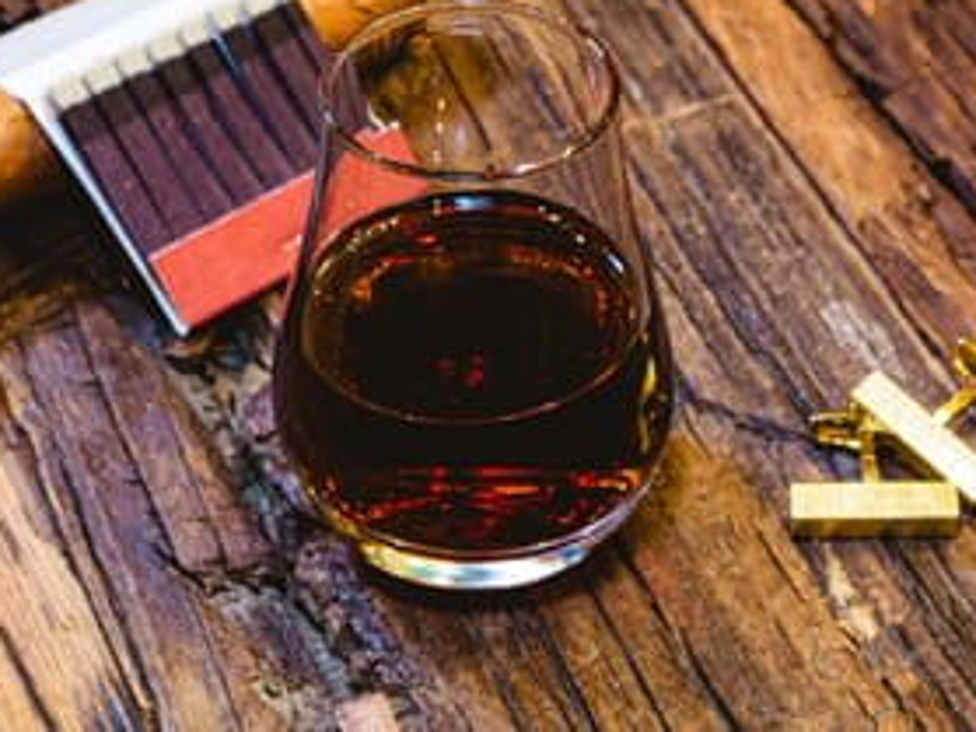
**Teleop here, how wide is the glass of amber liquid near (474, 302) so I can set the jaws?**
Somewhere near 6.4 cm.

**In the real world, how long is the glass of amber liquid near (474, 302)?**
About 10.1 cm.

**How long is the red stripe on box please?**
5.5 cm, roughly.

